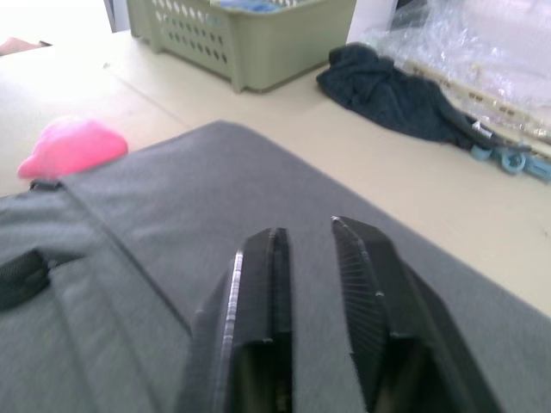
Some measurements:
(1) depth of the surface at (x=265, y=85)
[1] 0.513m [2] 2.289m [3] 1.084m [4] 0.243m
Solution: [1]
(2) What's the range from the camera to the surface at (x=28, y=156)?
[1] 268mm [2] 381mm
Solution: [2]
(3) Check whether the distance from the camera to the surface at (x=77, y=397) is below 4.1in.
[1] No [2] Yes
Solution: [1]
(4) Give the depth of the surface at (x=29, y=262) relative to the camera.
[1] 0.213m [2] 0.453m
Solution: [1]
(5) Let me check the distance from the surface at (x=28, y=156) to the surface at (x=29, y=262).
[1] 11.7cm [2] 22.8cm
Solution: [2]
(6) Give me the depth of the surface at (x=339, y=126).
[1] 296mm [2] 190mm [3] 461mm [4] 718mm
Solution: [3]
